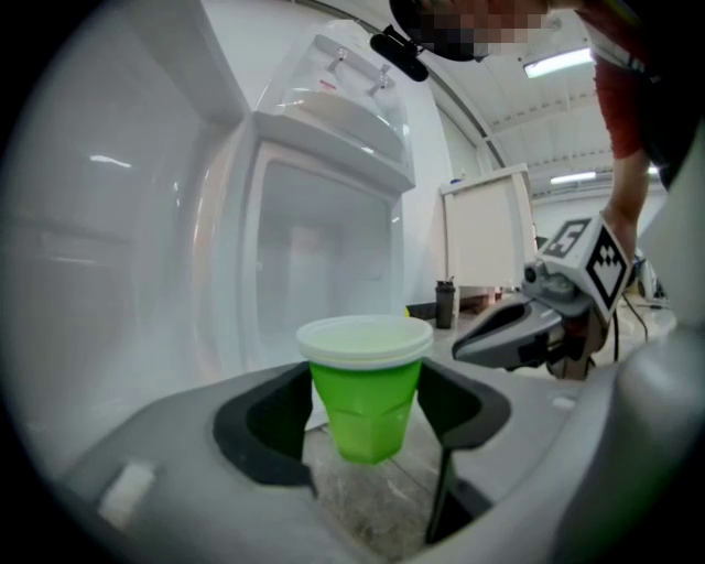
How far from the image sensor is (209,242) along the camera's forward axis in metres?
0.12

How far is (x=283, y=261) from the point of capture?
1.111ft

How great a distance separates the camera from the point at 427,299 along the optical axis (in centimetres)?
82.6

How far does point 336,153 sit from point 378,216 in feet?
0.50

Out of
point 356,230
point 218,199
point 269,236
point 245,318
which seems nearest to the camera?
point 218,199

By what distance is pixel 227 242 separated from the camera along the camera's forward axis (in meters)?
0.14

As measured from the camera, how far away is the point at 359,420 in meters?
0.08

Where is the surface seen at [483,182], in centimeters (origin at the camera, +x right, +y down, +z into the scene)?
(71.3, -56.4, 74.4)

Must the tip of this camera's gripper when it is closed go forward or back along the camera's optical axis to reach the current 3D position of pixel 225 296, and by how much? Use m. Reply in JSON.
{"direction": "forward", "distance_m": 0.030}

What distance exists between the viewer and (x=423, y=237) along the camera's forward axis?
81.2 centimetres

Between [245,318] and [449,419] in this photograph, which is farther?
[245,318]

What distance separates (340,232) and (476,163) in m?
2.30

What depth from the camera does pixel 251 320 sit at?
0.564ft

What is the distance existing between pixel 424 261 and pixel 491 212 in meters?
0.50

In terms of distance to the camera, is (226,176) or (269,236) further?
(269,236)

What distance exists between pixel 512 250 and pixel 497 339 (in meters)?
0.90

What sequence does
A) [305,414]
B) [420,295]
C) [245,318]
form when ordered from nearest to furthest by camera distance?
1. [305,414]
2. [245,318]
3. [420,295]

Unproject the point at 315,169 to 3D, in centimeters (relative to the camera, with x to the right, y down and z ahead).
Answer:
(-6.7, -17.2, 22.5)

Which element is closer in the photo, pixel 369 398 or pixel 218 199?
pixel 369 398

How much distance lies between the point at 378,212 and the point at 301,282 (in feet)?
0.75

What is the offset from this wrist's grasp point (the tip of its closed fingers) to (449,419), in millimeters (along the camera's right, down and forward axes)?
(41, 22, -42)

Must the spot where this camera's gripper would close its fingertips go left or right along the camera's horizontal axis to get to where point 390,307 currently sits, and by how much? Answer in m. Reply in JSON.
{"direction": "right", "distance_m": 0.054}

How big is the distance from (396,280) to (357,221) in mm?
171

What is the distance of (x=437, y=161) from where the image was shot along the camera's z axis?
0.95m

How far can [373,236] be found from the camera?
0.35 m

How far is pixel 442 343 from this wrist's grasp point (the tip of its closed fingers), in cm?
54.5

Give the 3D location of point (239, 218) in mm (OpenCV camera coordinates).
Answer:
(-134, -69, 157)
